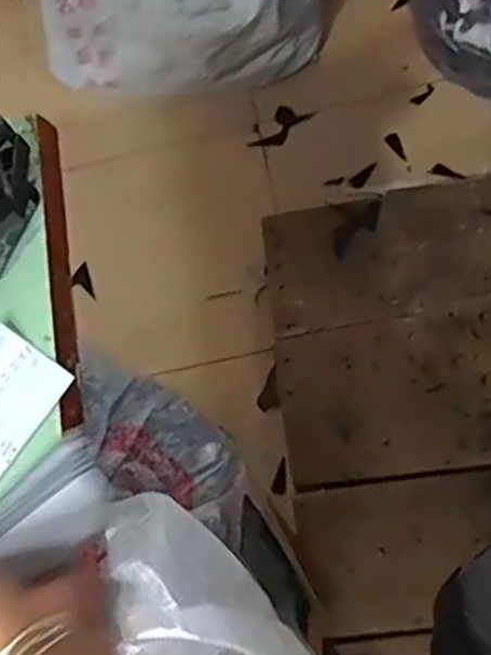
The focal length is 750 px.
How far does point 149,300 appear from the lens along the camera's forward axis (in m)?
1.56

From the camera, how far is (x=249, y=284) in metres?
1.54

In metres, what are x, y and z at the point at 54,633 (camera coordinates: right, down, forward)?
(-0.109, 0.174, 0.427)

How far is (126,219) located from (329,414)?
0.61 meters

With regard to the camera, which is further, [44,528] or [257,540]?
[257,540]

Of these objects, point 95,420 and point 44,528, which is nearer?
point 44,528

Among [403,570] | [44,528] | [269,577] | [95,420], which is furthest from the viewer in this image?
[403,570]

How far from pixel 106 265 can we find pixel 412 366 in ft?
2.19

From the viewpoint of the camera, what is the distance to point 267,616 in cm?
73.5

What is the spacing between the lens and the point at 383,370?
1.32 metres

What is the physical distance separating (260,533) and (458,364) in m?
0.50

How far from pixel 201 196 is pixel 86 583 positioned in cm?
101.4

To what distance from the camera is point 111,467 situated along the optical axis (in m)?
0.81

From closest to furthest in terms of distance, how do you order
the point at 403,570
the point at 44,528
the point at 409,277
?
the point at 44,528
the point at 403,570
the point at 409,277

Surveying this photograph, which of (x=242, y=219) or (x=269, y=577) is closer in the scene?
(x=269, y=577)

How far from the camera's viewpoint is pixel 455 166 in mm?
1553

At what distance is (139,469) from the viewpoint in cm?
82.4

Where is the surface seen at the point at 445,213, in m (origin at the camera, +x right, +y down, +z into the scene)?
(0.364, -0.209, 1.365)

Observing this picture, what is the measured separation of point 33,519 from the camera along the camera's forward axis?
1.593 feet

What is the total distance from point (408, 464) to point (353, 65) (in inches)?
33.77

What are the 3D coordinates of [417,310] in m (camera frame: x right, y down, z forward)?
(0.301, -0.031, 1.319)

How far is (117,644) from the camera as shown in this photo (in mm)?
699

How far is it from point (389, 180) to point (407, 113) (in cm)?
14.9
